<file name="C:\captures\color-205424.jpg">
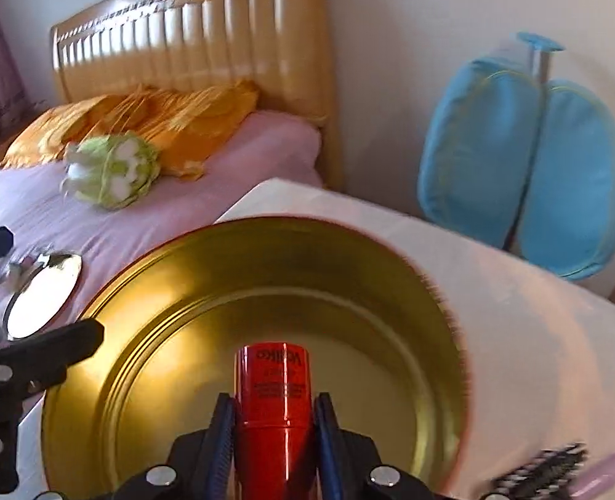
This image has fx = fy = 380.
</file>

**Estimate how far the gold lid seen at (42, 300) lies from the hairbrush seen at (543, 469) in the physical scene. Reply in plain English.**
approx 940mm

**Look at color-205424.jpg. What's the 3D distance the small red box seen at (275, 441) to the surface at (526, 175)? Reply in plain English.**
Close to 732mm.

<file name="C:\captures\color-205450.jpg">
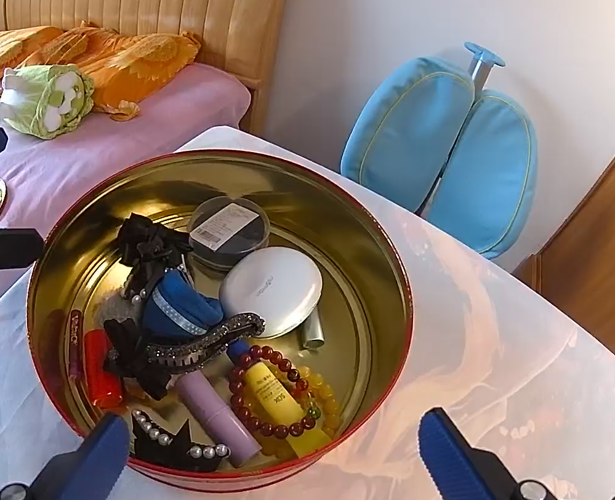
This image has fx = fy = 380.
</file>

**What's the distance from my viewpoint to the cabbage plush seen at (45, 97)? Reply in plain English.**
About 713mm from the camera.

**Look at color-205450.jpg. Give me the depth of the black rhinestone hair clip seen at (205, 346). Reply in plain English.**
The camera is 239mm from the black rhinestone hair clip seen at (205, 346).

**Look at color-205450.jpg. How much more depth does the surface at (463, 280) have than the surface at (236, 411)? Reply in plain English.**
Looks like 165mm.

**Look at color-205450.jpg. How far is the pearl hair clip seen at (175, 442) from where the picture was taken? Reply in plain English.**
Its depth is about 203mm.

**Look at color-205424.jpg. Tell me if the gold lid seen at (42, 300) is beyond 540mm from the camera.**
yes

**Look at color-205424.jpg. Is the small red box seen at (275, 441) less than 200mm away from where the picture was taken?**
yes

